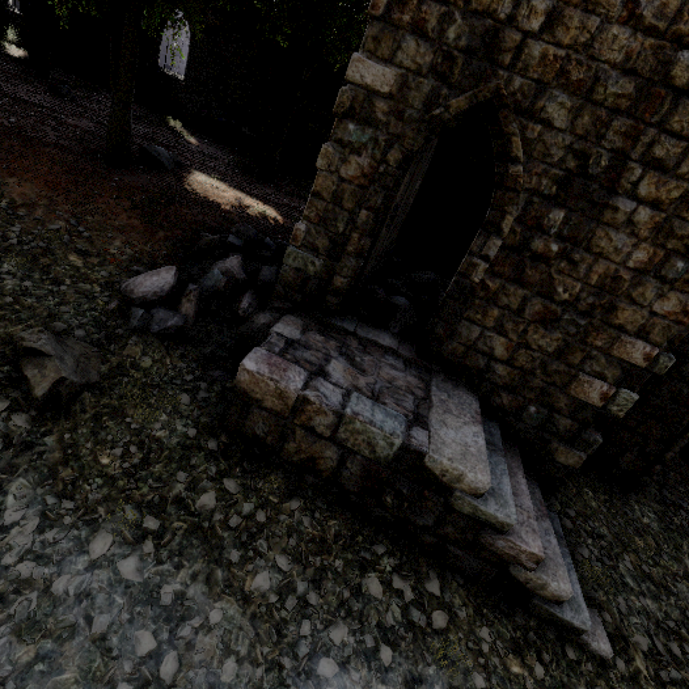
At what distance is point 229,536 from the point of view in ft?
16.5

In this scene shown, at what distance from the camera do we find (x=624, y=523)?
318 inches

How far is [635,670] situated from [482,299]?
537 centimetres

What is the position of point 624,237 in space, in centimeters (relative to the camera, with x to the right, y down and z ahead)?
(388, -151, 605)

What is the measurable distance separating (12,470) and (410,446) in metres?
4.60

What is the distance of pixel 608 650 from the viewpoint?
600cm

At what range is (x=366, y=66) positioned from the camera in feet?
18.7

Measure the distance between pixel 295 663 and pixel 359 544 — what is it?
1.54 m

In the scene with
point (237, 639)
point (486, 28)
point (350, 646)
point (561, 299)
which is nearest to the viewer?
point (237, 639)

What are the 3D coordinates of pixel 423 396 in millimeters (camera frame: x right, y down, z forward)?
(1185, 770, 6535)

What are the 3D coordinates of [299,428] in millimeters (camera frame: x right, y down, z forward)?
(-617, 1109, 5611)

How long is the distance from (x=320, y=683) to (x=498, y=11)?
802cm

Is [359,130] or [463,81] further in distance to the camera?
[359,130]

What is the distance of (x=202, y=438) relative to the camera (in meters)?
5.75

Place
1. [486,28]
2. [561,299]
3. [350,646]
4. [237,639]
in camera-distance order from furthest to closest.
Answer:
[561,299] → [486,28] → [350,646] → [237,639]

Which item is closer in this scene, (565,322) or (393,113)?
(393,113)

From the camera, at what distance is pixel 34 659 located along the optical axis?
364cm

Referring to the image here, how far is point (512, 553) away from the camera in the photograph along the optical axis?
18.6 feet

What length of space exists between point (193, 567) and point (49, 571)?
1389 millimetres

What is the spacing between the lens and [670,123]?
542cm

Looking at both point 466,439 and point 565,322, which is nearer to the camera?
point 466,439

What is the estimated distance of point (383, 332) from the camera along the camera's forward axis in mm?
7735

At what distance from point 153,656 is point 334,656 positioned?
1.85 metres
